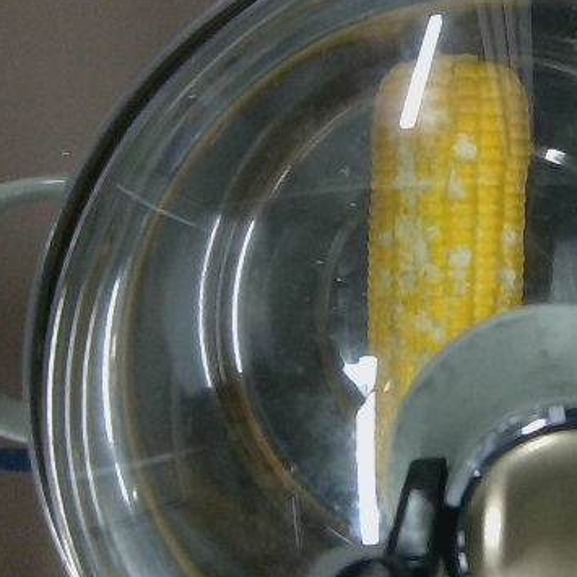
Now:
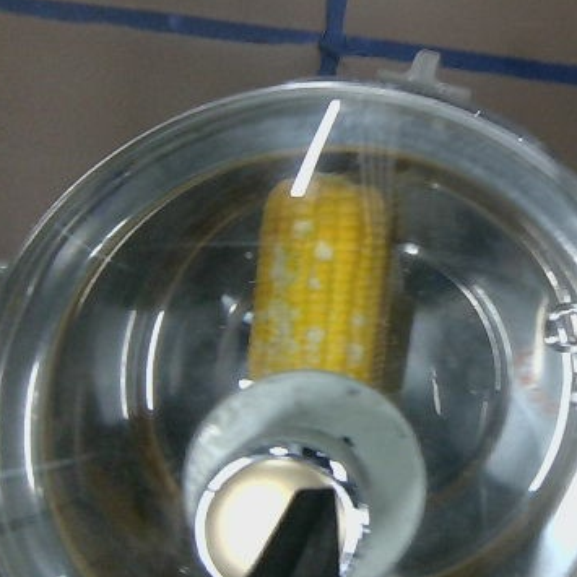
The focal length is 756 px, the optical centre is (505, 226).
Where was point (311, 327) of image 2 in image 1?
[454, 248]
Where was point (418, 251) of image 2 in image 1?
[551, 154]
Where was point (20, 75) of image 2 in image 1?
out of view
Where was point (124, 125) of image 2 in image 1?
[165, 27]
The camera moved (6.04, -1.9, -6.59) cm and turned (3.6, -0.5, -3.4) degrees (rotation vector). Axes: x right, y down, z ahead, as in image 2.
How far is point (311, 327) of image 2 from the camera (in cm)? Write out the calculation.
Same point in image 1: (454, 248)
Lens distortion: small
Without the rotation = (454, 248) rotated by (-3.6, 0.5, 3.4) degrees = (458, 293)
Disparity in x = 458 - 311 = 147 px
Pixels from centre = 458 - 505 = -47 px
Depth = (focal length * move right - pixels from centre * move ahead) / disparity = (756 * 6.04 - (-47) * (-6.59)) / 147 = (4566.24 - 309.73) / 147 = 4256.51 / 147 = 29.0 cm
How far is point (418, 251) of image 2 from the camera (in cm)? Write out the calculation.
Same point in image 1: (551, 154)
Lens distortion: small
Without the rotation = (551, 154) rotated by (-3.6, 0.5, 3.4) degrees = (560, 205)
Disparity in x = 560 - 418 = 142 px
Pixels from centre = 560 - 505 = 55 px
Depth = (focal length * move right - pixels from centre * move ahead) / disparity = (756 * 6.04 - 55 * (-6.59)) / 142 = (4566.24 - (-362.45)) / 142 = 4928.69 / 142 = 34.7 cm
